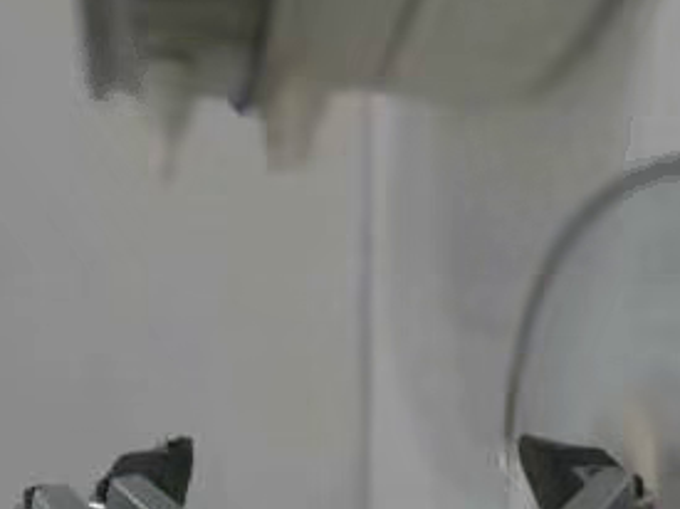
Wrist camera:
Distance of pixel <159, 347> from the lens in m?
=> Approx. 0.674 m
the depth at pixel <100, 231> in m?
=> Approx. 0.658 m
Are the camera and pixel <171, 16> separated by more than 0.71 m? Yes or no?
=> No
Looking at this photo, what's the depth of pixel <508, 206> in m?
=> Approx. 0.448 m
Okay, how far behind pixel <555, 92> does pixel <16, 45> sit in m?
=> Approx. 0.241 m
